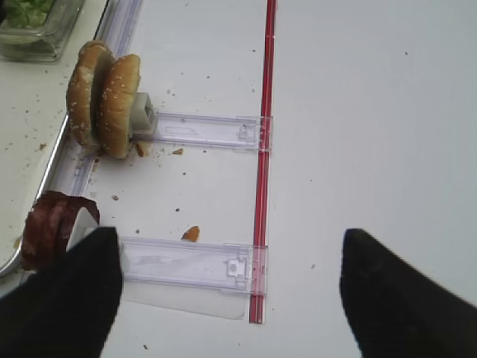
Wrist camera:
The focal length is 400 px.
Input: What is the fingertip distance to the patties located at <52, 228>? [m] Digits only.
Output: 0.204
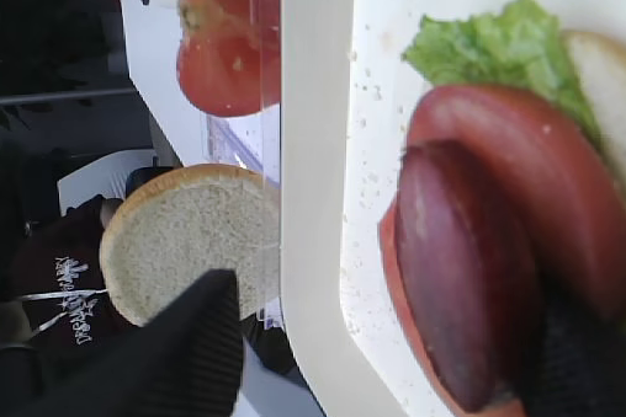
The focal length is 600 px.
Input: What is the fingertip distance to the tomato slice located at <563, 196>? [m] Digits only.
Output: 0.043
